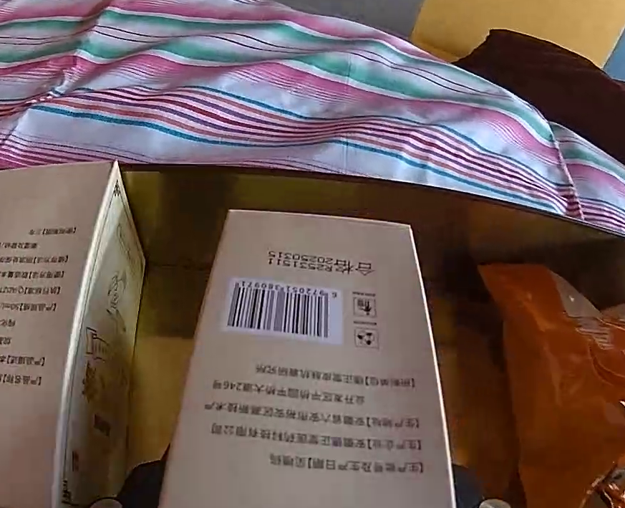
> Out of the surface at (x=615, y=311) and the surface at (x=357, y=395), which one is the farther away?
surface at (x=615, y=311)
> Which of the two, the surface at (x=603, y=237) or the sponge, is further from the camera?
Not found.
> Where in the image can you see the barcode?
(x=283, y=309)
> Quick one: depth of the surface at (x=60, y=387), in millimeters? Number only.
75
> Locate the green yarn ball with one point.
Not in frame.
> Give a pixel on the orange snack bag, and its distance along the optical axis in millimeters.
(x=587, y=380), 107 mm
